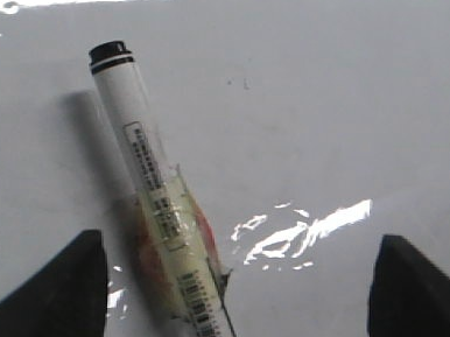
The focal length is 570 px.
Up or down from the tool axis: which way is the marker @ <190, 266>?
down
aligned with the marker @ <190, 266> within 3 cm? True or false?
false
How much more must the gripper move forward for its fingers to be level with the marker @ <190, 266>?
66 mm
